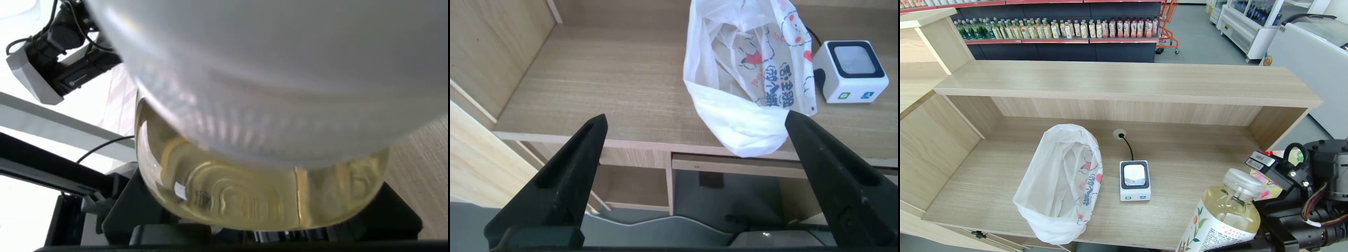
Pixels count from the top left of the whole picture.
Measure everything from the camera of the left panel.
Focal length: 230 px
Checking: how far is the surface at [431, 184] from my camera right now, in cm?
Approximately 26.8 centimeters.
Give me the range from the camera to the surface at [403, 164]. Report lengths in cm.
29.2 centimeters from the camera.
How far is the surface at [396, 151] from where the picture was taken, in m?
0.303 meters from the camera.
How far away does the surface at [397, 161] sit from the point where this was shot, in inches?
Looks like 11.7 inches.
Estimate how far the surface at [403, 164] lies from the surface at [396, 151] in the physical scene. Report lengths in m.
0.020 meters
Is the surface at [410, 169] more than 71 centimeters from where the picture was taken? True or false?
false
